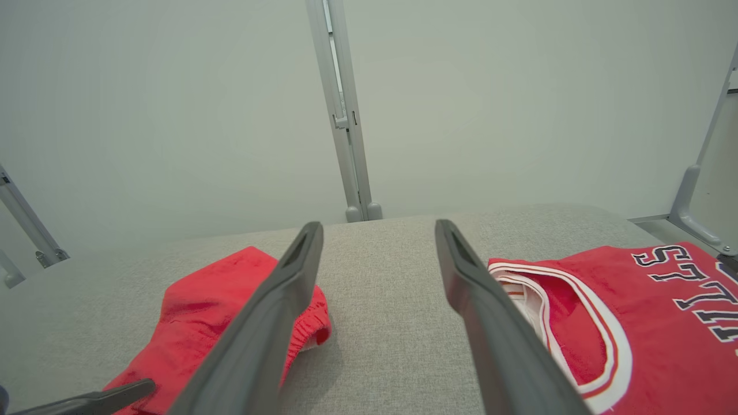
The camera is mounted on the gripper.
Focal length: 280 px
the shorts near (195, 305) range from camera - 9.8 inches
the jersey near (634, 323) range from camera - 8.3 inches
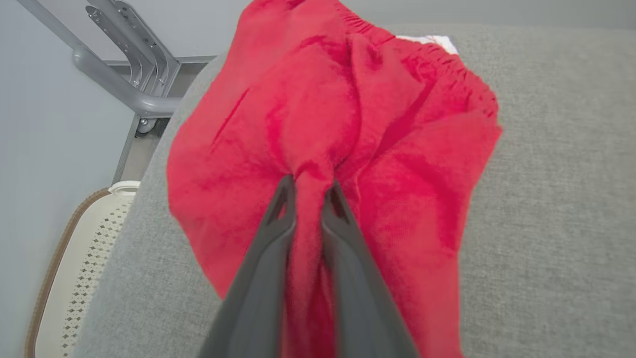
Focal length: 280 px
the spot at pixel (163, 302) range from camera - 5.2 inches
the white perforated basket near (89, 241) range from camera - 15.5 inches
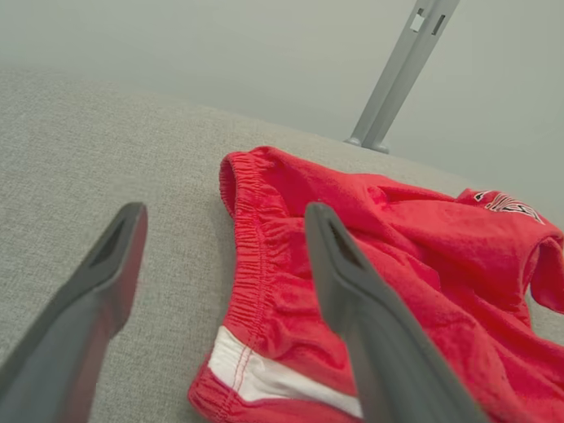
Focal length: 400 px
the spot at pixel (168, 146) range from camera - 12.7 inches
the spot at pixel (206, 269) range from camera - 9.2 inches
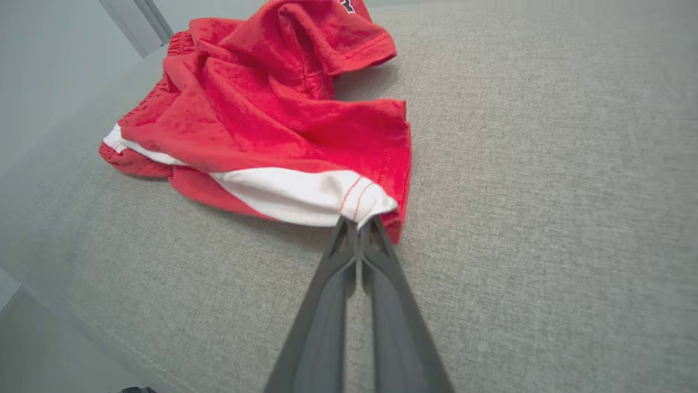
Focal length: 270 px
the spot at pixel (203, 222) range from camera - 7.4 inches
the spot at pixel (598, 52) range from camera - 7.4 inches
